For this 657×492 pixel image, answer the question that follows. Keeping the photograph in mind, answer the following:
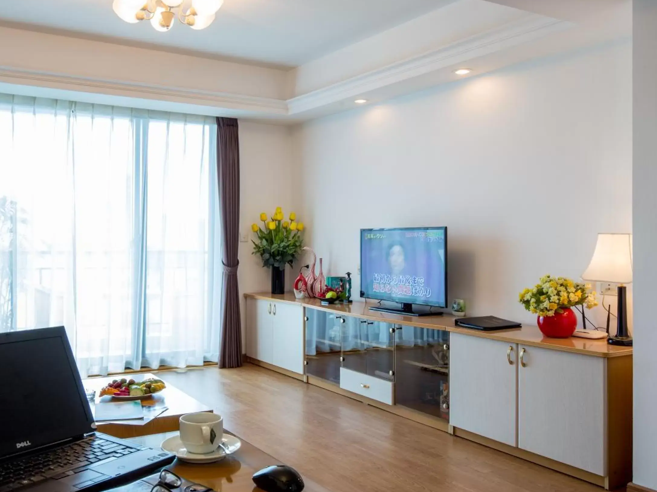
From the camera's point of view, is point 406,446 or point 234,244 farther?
point 234,244

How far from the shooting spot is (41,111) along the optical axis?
524 cm

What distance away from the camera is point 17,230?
5.10m

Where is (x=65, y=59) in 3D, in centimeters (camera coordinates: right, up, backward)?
(-207, 147, -488)

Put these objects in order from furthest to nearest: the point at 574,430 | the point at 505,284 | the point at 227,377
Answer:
the point at 227,377 > the point at 505,284 > the point at 574,430

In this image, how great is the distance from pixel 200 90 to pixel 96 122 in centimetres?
98

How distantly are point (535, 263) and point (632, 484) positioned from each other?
4.98 feet

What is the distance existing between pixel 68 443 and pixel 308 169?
5.22m

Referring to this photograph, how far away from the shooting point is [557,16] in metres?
3.32

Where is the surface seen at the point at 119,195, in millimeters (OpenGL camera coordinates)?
(-1882, 455, -5595)

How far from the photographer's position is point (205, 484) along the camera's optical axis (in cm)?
118

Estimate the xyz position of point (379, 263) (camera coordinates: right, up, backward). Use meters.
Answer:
(0.40, -0.14, -5.06)

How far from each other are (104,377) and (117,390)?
8.48 feet

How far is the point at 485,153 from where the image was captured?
454cm

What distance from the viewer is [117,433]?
2142mm

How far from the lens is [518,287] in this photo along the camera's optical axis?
4.29 m

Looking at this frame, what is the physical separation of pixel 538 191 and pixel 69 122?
3830 millimetres

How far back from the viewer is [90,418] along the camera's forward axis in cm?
133

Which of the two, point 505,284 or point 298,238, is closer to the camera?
point 505,284

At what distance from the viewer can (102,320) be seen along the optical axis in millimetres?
5494

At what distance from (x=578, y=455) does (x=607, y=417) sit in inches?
10.3

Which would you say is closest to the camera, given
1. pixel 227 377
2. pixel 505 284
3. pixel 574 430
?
pixel 574 430

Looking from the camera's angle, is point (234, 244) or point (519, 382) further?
point (234, 244)
